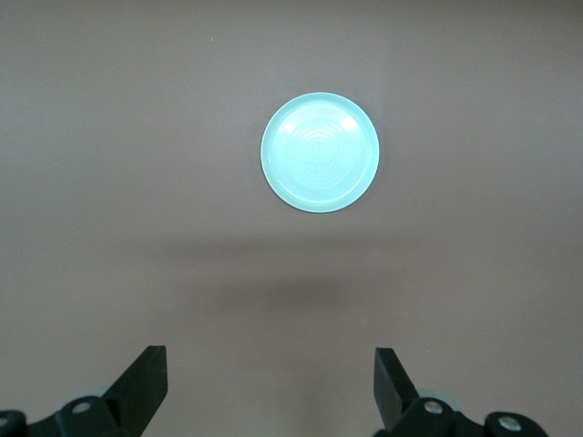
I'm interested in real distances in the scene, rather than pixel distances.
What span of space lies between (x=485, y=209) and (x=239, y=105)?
0.44 m

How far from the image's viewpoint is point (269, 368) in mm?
621

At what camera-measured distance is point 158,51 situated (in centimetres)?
53.7

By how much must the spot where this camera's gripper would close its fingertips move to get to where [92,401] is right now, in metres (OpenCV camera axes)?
(-0.051, -0.008, -0.057)

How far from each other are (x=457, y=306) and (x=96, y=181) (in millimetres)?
640

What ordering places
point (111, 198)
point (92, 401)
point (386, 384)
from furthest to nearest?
point (111, 198) > point (386, 384) > point (92, 401)

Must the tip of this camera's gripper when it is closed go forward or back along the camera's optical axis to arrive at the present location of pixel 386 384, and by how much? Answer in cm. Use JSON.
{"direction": "back", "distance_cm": 3.5}

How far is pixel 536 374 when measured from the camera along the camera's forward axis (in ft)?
2.07

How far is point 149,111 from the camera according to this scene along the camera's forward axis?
0.55 metres

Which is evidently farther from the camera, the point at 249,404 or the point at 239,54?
the point at 249,404

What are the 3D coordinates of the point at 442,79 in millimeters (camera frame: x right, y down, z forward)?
(232, -224, 550)

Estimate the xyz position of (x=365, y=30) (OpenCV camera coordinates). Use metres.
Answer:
(0.109, -0.295, 0.538)

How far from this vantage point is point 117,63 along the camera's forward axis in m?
0.54

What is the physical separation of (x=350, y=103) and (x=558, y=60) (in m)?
0.33

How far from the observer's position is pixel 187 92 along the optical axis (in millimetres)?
548

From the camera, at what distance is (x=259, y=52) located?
21.27 inches

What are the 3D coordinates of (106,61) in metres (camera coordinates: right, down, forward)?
(-0.290, -0.248, 0.538)

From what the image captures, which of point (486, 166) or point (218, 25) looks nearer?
point (218, 25)

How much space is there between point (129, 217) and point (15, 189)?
18.7 centimetres

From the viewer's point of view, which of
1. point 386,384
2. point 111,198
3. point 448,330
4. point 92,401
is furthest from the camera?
point 448,330

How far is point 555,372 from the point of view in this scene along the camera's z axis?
63.0 centimetres

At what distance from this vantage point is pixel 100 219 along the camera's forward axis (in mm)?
576

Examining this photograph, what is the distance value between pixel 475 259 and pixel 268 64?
46.7cm

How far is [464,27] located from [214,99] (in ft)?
1.32

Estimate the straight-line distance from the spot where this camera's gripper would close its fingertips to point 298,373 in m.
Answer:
0.50

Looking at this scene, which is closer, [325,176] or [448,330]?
[325,176]

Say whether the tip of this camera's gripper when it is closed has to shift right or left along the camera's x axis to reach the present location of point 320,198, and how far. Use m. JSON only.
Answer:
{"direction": "right", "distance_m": 0.052}
